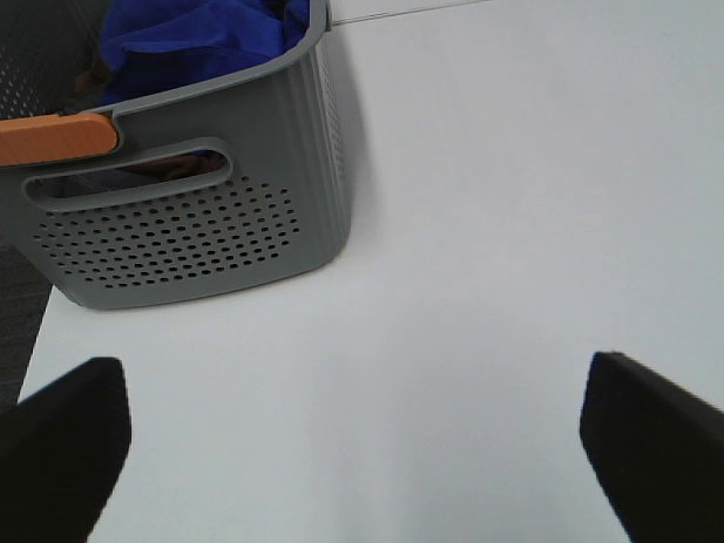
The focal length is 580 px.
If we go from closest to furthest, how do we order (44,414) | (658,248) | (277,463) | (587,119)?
1. (44,414)
2. (277,463)
3. (658,248)
4. (587,119)

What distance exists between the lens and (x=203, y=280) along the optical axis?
1.401ft

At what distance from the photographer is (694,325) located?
15.42 inches

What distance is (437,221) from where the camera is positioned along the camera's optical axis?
0.47 m

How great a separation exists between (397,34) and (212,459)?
48.8cm

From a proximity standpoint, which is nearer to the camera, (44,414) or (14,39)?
(44,414)

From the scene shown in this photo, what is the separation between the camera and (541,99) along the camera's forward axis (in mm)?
548

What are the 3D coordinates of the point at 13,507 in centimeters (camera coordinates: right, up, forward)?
(-4.9, -3.3, 8.3)

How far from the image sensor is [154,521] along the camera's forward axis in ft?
1.17

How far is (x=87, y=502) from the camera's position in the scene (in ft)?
0.34

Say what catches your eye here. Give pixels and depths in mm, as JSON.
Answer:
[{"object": "orange handle", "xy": [47, 142], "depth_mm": 299}, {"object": "grey perforated basket", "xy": [183, 235], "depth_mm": 383}, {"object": "royal-blue towel", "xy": [200, 28], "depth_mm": 542}]

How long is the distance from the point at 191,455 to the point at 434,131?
0.34 m

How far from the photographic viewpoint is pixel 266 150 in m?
0.34

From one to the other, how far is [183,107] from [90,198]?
3.65 inches

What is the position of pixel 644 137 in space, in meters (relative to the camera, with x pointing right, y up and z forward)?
(0.244, 0.116, 0.502)

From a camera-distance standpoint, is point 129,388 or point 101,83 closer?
point 129,388

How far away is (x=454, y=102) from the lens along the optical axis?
0.56m

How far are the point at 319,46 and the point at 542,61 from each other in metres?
0.33
